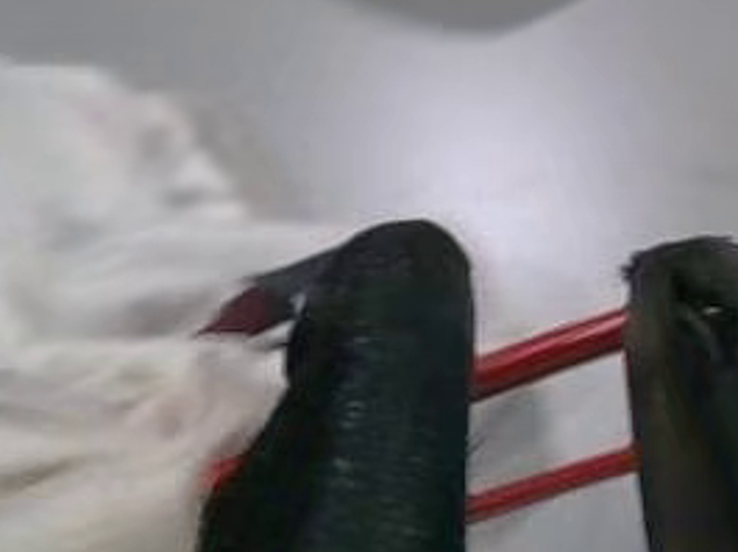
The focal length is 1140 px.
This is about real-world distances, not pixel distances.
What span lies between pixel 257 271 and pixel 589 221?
0.382ft

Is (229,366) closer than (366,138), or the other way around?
(229,366)

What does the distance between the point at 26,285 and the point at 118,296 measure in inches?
1.43

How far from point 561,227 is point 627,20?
0.357 feet

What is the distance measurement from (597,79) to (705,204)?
78 mm

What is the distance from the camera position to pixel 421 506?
2.56 inches

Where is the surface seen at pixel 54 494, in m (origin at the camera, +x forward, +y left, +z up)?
(0.288, 0.077, -0.053)

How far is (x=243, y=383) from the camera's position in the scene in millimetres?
321

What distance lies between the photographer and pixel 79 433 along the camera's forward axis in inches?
11.57

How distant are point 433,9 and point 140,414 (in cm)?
24.6

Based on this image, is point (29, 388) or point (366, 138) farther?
point (366, 138)

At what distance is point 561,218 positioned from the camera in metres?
0.390

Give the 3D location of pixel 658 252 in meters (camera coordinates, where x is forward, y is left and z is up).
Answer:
(0.096, -0.025, 0.002)

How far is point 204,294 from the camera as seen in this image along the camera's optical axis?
0.345 m

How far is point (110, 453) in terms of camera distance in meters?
0.292

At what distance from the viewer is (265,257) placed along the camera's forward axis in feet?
1.186

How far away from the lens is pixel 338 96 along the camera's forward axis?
463 mm

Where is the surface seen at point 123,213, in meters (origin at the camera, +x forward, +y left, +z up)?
(0.414, 0.088, 0.023)

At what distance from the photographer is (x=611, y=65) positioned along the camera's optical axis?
431 millimetres

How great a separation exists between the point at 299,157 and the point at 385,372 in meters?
0.376
